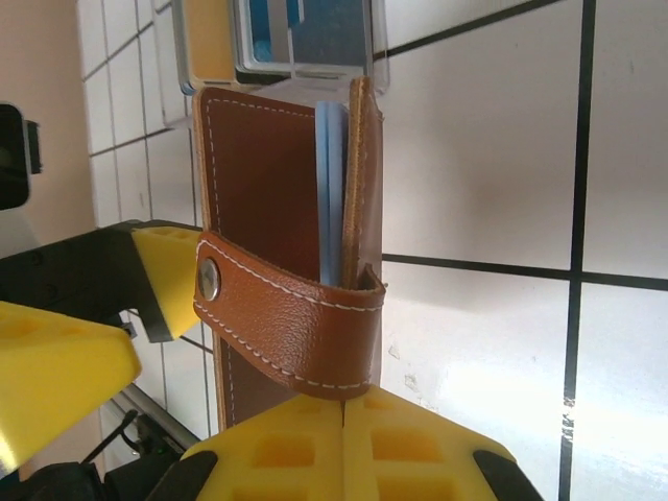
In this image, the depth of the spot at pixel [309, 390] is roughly 8 cm.
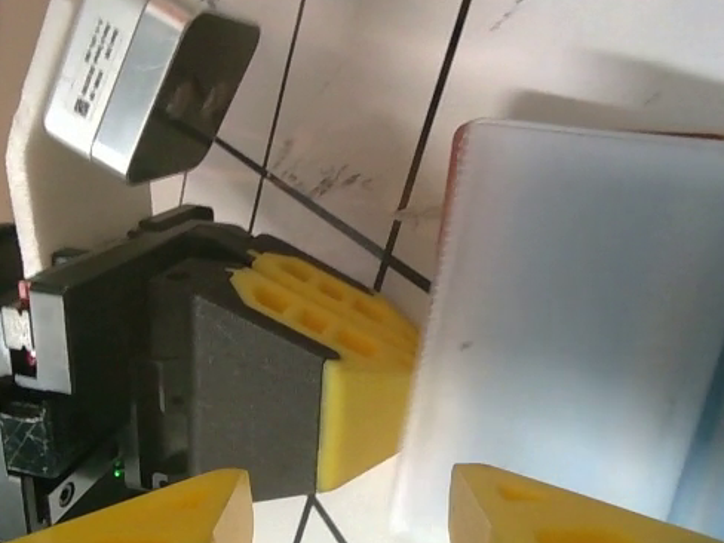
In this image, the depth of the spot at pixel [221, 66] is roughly 14 cm.
